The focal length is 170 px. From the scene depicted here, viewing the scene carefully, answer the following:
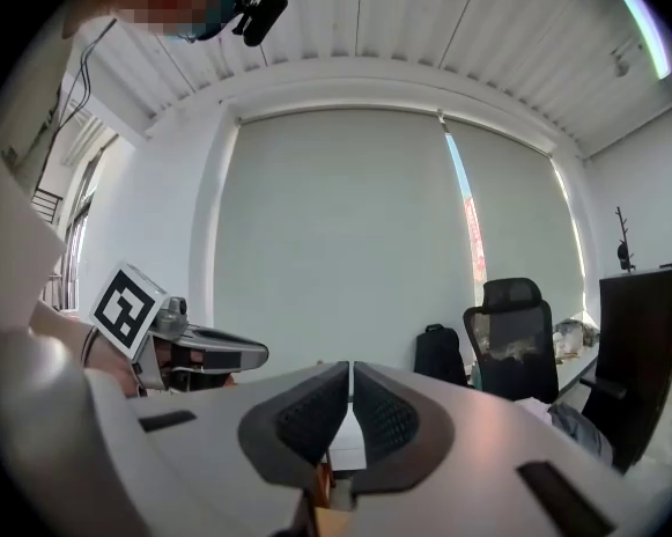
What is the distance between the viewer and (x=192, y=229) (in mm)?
900

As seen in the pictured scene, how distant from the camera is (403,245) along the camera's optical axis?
3.454ft

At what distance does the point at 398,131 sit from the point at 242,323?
1825mm

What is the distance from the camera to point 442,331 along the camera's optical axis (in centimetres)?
92.1

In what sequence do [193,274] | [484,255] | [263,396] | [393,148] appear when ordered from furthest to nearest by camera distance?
[393,148], [484,255], [193,274], [263,396]

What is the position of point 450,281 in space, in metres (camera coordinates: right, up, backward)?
(0.751, -0.082, -1.012)

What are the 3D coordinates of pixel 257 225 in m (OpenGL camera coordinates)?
(-0.523, 0.289, -1.110)

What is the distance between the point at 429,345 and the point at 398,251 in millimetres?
608

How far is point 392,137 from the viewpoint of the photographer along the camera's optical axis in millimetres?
1156

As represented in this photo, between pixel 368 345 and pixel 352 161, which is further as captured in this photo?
pixel 352 161

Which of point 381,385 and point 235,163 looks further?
point 235,163

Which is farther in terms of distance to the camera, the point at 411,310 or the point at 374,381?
the point at 411,310

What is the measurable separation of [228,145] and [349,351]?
179.6 cm

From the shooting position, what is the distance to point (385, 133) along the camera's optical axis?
116.2cm

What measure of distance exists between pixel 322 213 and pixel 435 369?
1.174 m

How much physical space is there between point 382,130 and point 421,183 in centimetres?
55.7

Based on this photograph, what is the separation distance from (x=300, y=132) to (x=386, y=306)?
56.87 inches

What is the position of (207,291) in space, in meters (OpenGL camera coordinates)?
(-0.822, -0.135, -0.989)

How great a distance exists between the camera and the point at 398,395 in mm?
61

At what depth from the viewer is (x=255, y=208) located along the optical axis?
1.126 metres

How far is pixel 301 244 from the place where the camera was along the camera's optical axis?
3.539ft

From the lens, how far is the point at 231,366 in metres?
0.152

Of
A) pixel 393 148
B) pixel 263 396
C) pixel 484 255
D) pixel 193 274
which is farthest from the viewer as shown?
pixel 393 148
